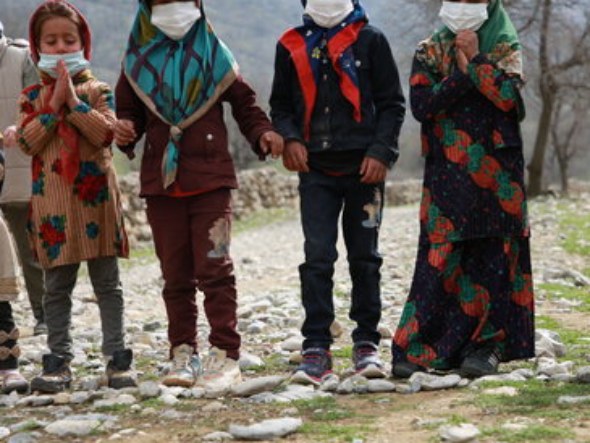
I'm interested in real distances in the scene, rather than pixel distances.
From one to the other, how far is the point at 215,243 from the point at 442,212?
1.24 meters

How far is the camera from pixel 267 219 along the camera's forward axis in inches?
994

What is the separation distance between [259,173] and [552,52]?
37.8 ft

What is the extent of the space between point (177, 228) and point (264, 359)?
4.21ft

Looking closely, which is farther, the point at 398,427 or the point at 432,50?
the point at 432,50

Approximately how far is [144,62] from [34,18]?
0.63 m

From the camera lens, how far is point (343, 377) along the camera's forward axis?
202 inches

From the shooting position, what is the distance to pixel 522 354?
5121mm

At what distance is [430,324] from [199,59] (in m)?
1.91

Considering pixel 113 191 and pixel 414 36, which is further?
pixel 414 36

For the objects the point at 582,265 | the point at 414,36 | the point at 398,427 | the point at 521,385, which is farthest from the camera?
the point at 414,36

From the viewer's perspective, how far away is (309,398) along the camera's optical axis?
4584 millimetres

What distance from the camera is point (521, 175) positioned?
5062 millimetres

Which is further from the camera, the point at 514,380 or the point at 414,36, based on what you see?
the point at 414,36

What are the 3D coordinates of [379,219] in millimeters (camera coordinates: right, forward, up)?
(462, 5158, 13)

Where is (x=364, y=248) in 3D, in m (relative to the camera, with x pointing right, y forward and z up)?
(0.38, 5.14, -0.15)

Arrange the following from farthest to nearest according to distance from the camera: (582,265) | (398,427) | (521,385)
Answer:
(582,265) → (521,385) → (398,427)

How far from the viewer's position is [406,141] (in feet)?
259

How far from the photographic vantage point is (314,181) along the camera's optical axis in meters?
5.11

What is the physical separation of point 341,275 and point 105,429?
7.08 metres

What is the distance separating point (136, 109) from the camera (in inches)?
206

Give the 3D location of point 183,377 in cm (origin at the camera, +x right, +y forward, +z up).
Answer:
(-59, 500, -83)

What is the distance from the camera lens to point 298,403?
4486 mm
